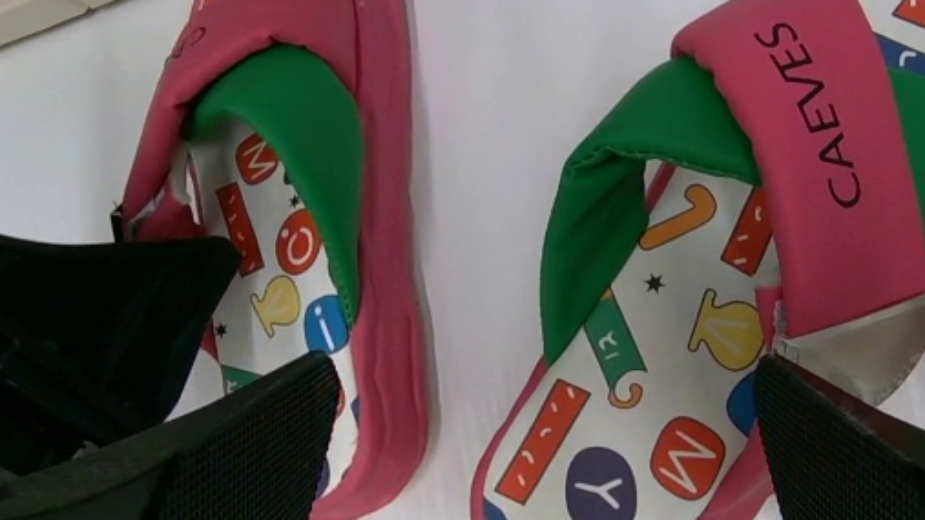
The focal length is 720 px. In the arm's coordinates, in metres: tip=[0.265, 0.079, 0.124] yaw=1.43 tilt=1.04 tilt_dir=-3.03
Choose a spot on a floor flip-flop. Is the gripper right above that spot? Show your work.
Floor flip-flop: pixel (902, 73)
Where the gripper would land: (642, 367)
Error right in the picture ≈ 0.074 m
Error up in the picture ≈ 0.074 m
Picture right, in the arm's axes = (cos(yaw), sin(yaw)) = (cos(1.43), sin(1.43)) = (0.140, 0.990)
Picture up, in the arm's axes = (-sin(yaw), cos(yaw)) = (-0.990, 0.140)
Move = error right × picture right + error up × picture up = 0.074 × (0.140, 0.990) + 0.074 × (-0.990, 0.140) = (-0.063, 0.084) m
New position = tip + move = (0.265, 0.079) + (-0.063, 0.084) = (0.202, 0.163) m
Distance to move = √((-0.063)² + 0.084²) = 0.105 m
Lined up (within 0.02 m)? 0.105 ≥ 0.02, so no
